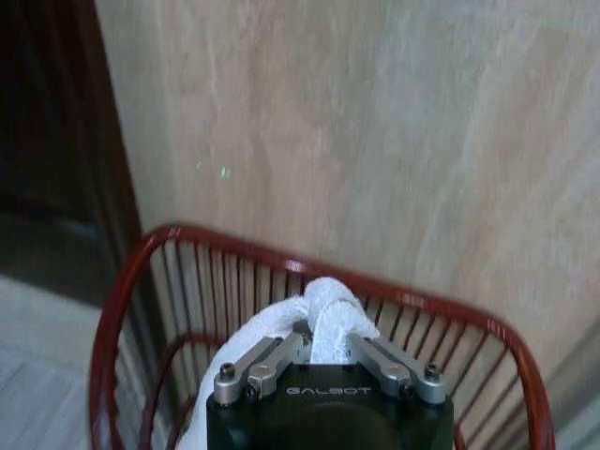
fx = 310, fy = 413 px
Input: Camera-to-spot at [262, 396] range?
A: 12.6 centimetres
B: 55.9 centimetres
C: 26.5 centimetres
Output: A
